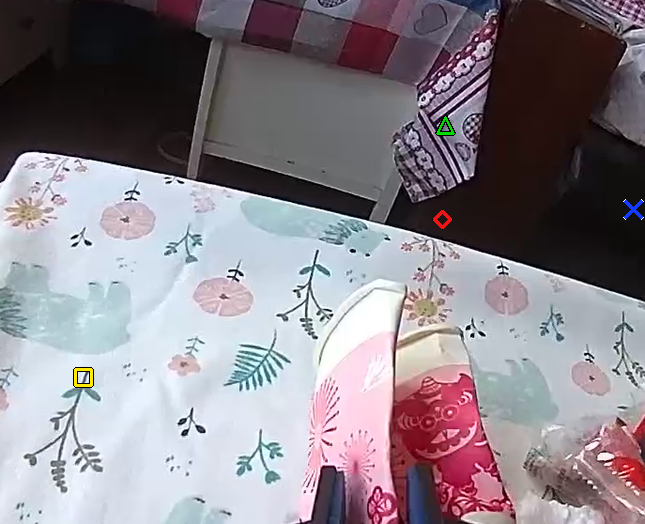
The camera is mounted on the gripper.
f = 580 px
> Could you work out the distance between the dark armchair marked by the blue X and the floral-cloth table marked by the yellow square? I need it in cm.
92.7 cm
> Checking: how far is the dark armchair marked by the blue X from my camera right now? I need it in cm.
87.7 cm
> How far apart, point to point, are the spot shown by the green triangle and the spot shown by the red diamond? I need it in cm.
17.3 cm
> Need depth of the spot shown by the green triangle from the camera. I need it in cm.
85.8 cm
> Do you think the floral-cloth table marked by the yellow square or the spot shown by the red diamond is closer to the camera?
the floral-cloth table marked by the yellow square
